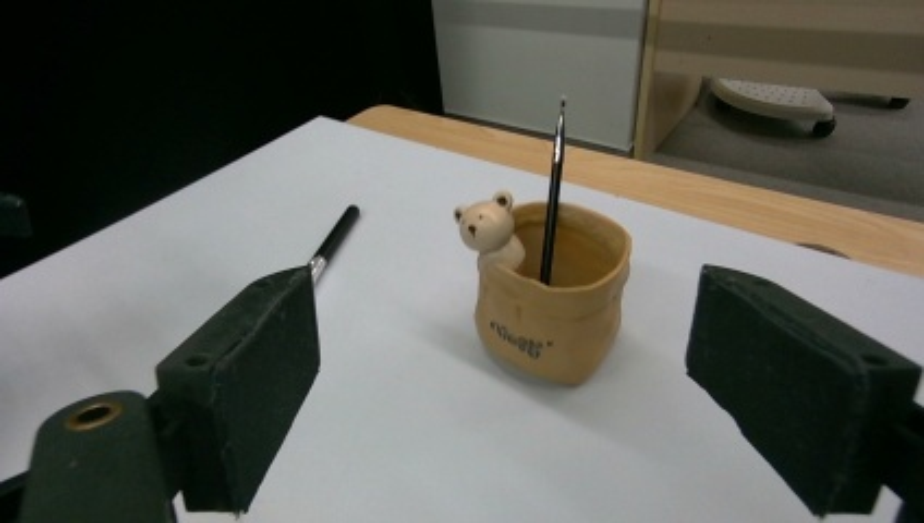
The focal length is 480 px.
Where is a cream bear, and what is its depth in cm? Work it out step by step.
Location: (482, 219)
Opposite edges: (482, 201), (496, 263)
Size in pixels = √((496 − 482)² + (263 − 201)²) = 64 px
Actual size ≈ 3.1 cm
Depth = focal length × actual size ÷ size in pixels = 480 × 3.1 ÷ 64 = 23.2 cm
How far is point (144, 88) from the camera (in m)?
0.98
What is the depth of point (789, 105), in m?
1.53
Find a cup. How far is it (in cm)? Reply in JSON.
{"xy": [548, 323], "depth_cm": 23.2}
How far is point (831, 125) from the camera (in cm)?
153.8
